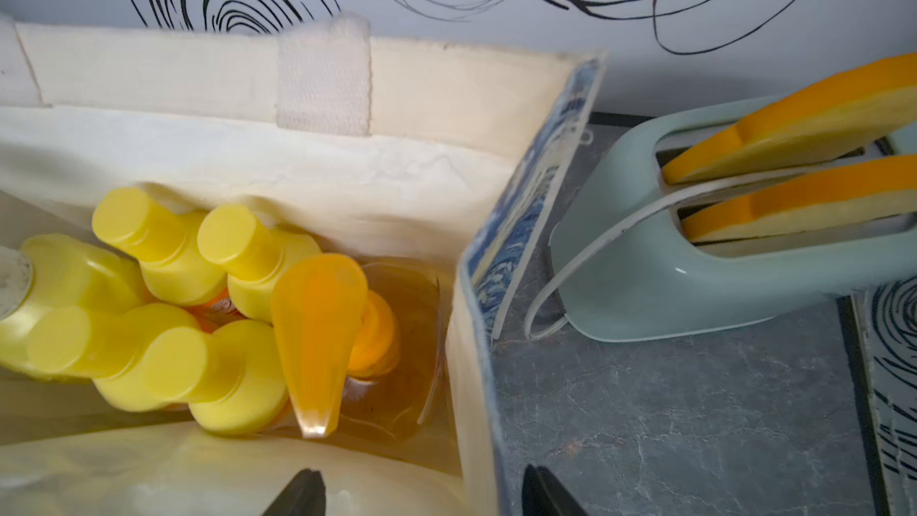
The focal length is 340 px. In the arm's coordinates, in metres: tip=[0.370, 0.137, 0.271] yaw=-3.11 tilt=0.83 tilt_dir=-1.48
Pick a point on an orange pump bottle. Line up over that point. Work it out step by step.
Orange pump bottle: at (323, 329)
Spot straight below the gripper: (441, 446)
Offset right in the image ~ -0.031 m
Offset up in the image ~ 0.040 m
Image right, in the arm's axes = (cos(yaw), sin(yaw)) = (cos(-3.11), sin(-3.11)) = (-1.000, -0.032)
Image up, in the arm's axes = (-sin(yaw), cos(yaw)) = (0.032, -1.000)
Move = offset right * image right + offset up * image up = -0.031 * (-1.000, -0.032) + 0.040 * (0.032, -1.000) = (0.032, -0.039) m
Goal = tip + move = (0.370, 0.137) + (0.032, -0.039) = (0.402, 0.098) m
Distance to move = sqrt(0.032**2 + (-0.039)**2) = 0.050 m
Lined up to begin with (within 0.02 m)? 0.050 >= 0.02, so no
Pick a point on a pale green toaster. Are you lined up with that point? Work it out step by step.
Pale green toaster: at (683, 281)
Spot straight below the gripper: (441, 446)
Offset right in the image ~ 0.157 m
Offset up in the image ~ 0.095 m
Image right, in the arm's axes = (cos(yaw), sin(yaw)) = (cos(-3.11), sin(-3.11)) = (-1.000, -0.032)
Image up, in the arm's axes = (-sin(yaw), cos(yaw)) = (0.032, -1.000)
Move = offset right * image right + offset up * image up = 0.157 * (-1.000, -0.032) + 0.095 * (0.032, -1.000) = (-0.154, -0.100) m
Goal = tip + move = (0.370, 0.137) + (-0.154, -0.100) = (0.216, 0.037) m
Distance to move = sqrt((-0.154)**2 + (-0.100)**2) = 0.184 m
Lined up (within 0.02 m)? 0.184 >= 0.02, so no
